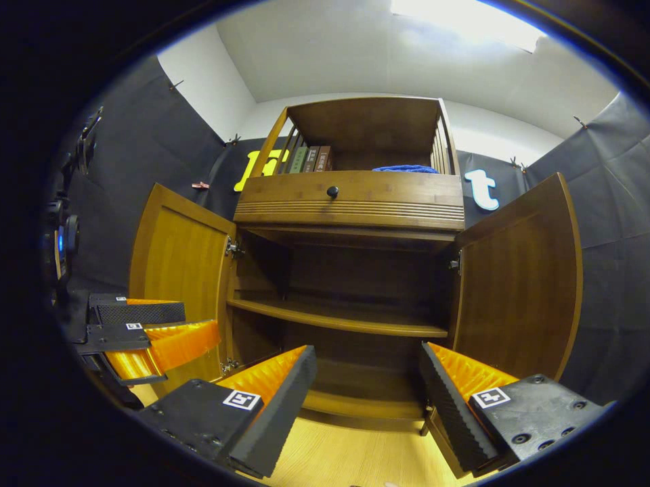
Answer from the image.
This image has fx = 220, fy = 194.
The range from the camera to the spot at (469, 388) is 6.2 cm.
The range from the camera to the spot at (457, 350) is 29.5 cm.
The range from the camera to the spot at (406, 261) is 69.1 cm.
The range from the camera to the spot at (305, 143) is 91.9 cm.
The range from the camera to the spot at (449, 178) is 40.6 cm.
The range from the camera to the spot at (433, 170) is 48.3 cm.
